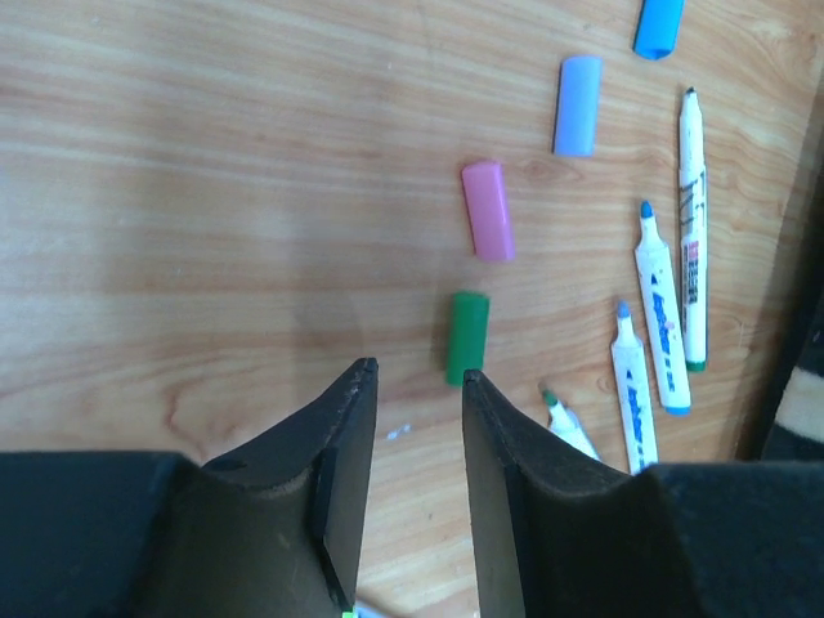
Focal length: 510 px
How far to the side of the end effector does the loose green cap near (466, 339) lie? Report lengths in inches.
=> Roughly 0.6in to the right for the loose green cap near (466, 339).
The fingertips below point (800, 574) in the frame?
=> No.
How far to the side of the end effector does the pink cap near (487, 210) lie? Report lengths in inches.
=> Roughly 0.8in to the right for the pink cap near (487, 210).
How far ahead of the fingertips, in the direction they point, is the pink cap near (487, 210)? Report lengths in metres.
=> Something like 0.044m.
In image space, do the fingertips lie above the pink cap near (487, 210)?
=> No.
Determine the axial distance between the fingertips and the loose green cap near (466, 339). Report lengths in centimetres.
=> The loose green cap near (466, 339): 1.8cm.
